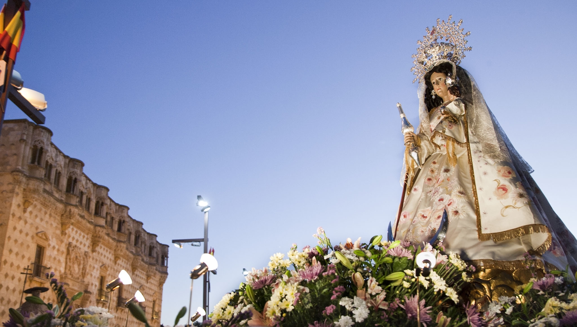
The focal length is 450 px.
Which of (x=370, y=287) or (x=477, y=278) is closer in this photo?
(x=370, y=287)

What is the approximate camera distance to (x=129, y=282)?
446cm

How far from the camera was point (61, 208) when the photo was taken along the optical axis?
20.6 m

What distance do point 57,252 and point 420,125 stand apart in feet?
62.6

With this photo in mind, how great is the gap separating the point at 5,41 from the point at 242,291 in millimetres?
2489

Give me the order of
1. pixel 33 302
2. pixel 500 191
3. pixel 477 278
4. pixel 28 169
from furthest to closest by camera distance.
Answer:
pixel 28 169 → pixel 500 191 → pixel 477 278 → pixel 33 302

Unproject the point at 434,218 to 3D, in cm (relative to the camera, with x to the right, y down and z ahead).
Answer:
(148, 56, 462)

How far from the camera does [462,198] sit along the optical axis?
474 cm

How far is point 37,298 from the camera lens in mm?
2320

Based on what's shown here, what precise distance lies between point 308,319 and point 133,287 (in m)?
30.8

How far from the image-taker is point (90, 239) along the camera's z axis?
78.4 feet

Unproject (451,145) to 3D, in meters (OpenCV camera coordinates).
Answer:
(1.89, -0.21, 5.28)

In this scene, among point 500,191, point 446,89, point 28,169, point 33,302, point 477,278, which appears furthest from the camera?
point 28,169

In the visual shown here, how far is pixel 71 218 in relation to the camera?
2091 centimetres

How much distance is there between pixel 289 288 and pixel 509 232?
261cm

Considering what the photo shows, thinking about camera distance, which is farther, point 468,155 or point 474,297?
point 468,155

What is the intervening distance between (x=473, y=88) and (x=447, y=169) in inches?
43.9

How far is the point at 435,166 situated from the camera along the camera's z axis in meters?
5.32

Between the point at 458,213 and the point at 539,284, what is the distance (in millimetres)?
1455

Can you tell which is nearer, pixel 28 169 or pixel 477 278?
pixel 477 278

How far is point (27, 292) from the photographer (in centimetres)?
296

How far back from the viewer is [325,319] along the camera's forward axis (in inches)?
94.6

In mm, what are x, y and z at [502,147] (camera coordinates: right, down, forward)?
(2312, -175, 4914)
